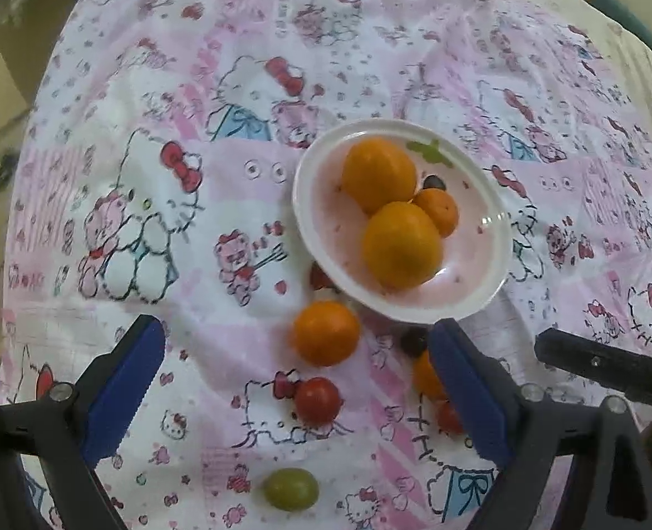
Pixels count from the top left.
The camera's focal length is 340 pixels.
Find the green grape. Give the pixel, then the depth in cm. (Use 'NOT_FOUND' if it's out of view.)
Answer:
(292, 488), 17.0 cm
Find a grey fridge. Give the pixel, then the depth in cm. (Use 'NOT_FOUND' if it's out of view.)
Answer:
NOT_FOUND
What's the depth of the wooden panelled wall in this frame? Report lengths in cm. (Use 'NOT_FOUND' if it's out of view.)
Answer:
NOT_FOUND
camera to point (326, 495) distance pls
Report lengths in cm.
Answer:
That's 18.8 cm.
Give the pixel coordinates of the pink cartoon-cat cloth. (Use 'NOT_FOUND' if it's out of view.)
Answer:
(158, 102)
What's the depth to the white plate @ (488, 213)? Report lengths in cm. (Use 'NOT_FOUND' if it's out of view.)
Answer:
29.6 cm, roughly.
